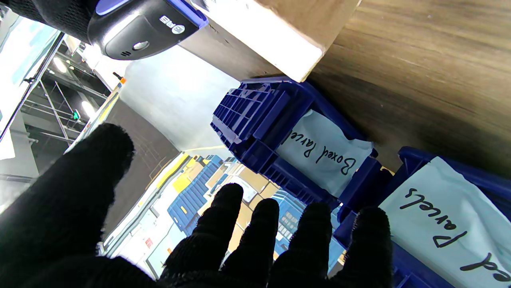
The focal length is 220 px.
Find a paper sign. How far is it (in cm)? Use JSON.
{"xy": [449, 226], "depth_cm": 19.5}
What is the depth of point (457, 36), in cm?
11.7
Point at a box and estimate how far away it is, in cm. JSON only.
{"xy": [288, 29], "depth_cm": 13.2}
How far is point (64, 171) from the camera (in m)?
0.062
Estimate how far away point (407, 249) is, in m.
0.206
